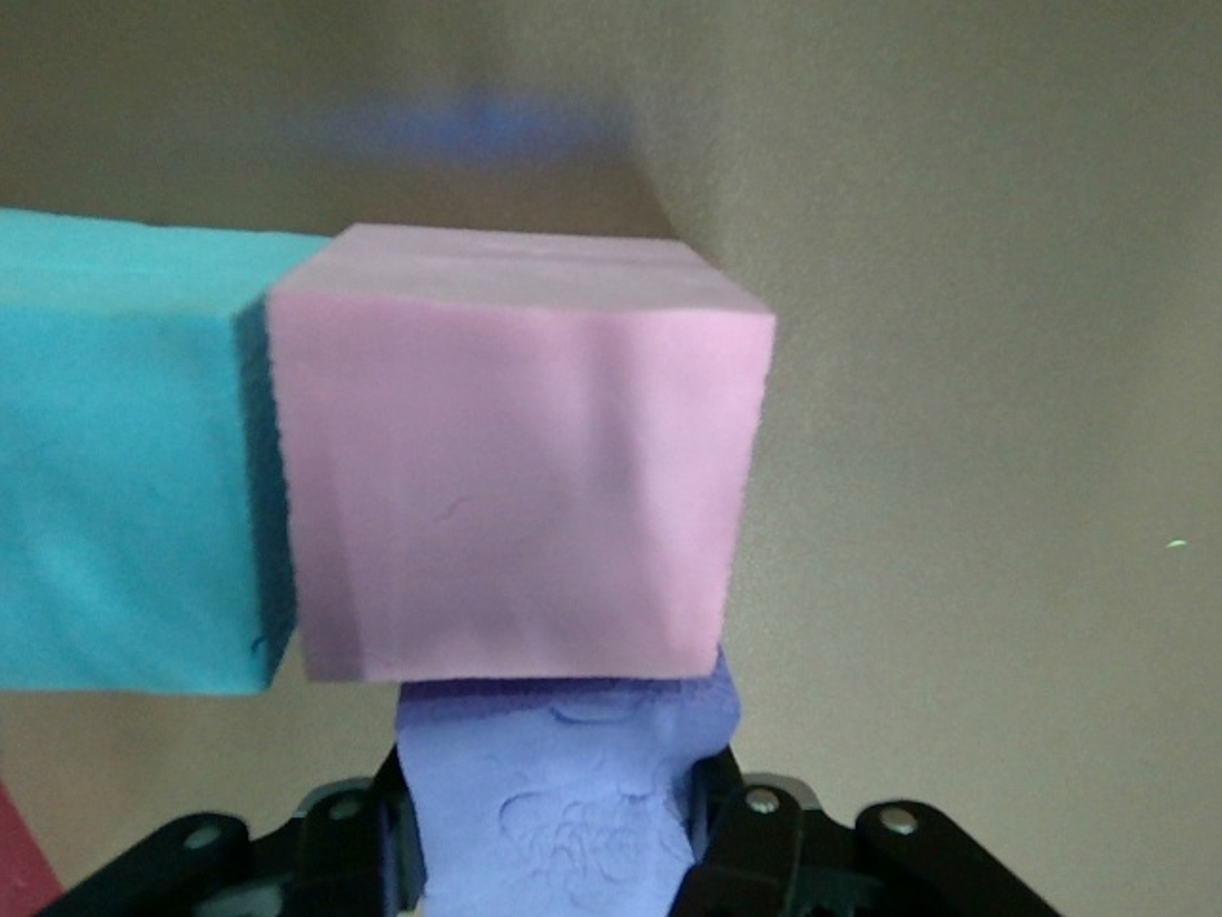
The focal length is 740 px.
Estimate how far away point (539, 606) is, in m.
0.11
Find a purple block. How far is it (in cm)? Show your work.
Pixel: (548, 784)
Edges: (417, 809), (689, 787)
Size in the image = sqrt((689 - 417)**2 + (809 - 787)**2) = 273 px
Actual size ~ 4.6 cm
Distance = focal length * actual size / size in the image = 740 * 4.6 / 273 = 12.5 cm
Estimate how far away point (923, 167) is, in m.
0.15
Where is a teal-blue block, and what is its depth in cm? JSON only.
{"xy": [146, 574], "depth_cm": 9.9}
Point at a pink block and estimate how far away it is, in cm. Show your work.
Pixel: (520, 415)
Edges: (285, 452), (749, 452)
Size in the image = 749 - 285 = 464 px
Actual size ~ 6.1 cm
Distance = focal length * actual size / size in the image = 740 * 6.1 / 464 = 9.7 cm
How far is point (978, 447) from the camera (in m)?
0.18
